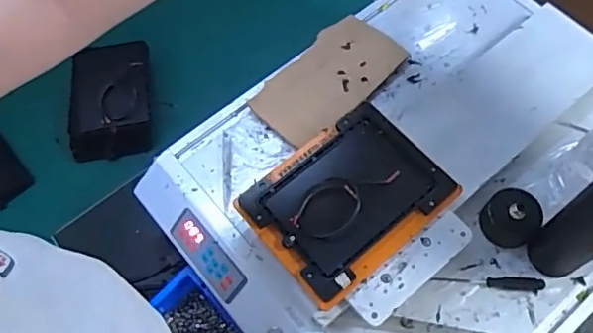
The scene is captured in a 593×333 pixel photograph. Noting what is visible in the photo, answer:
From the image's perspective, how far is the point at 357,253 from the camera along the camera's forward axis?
1.867 ft

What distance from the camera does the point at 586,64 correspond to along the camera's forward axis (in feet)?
2.274

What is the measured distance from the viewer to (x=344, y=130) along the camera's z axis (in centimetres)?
63.2

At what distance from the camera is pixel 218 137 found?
0.701 m

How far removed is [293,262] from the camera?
0.573 metres

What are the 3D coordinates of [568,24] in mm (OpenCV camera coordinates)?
(356, -186, 727)

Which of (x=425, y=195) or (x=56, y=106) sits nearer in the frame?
(x=425, y=195)

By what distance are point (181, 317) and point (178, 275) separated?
0.067 m

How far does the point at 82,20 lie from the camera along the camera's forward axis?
0.373 meters

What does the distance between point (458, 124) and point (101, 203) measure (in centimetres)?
53.2

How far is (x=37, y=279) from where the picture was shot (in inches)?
13.68

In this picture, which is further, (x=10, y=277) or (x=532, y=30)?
(x=532, y=30)

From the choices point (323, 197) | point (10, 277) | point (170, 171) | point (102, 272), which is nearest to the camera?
point (10, 277)

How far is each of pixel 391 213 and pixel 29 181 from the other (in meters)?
0.629

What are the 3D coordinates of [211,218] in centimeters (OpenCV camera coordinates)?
(-10.0, 6.1, 65.6)

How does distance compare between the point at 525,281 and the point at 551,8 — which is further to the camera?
the point at 551,8

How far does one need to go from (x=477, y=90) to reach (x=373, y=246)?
268 mm

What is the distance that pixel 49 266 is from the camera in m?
0.366

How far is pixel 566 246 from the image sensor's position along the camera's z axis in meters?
0.578

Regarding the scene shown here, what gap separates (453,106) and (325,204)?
232 mm

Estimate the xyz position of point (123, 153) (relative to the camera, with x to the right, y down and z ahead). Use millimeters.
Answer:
(-280, -22, 899)

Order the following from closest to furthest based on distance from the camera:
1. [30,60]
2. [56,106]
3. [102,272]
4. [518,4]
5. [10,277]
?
[10,277], [30,60], [102,272], [518,4], [56,106]

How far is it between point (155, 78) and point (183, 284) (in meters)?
0.382
